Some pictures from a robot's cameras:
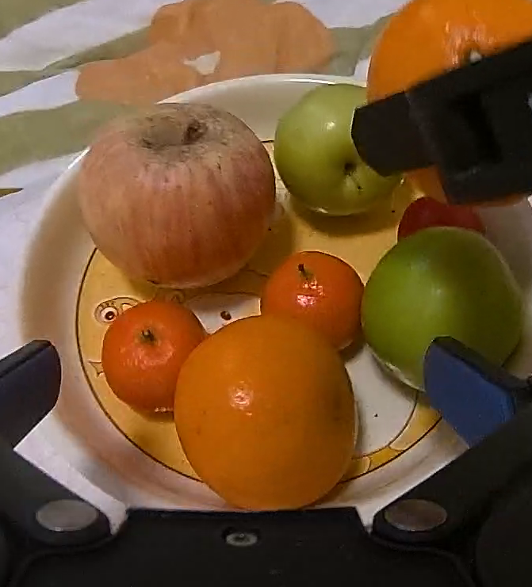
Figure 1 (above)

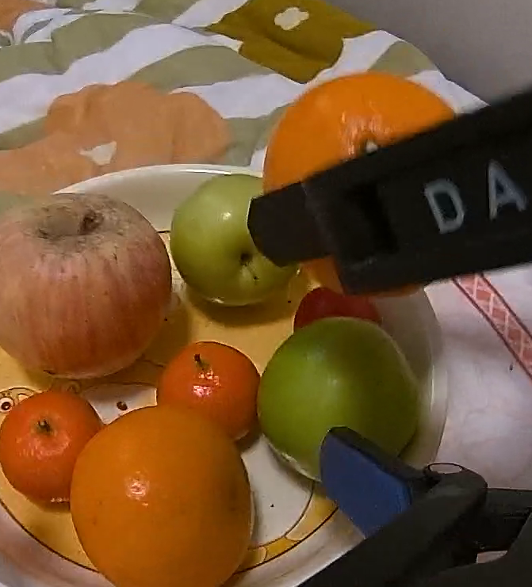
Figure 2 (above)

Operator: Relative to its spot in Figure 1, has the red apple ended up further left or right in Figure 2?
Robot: left
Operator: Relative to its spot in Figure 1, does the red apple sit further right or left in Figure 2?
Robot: left
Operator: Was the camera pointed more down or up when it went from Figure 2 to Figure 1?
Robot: down
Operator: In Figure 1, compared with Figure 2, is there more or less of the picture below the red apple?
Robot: more
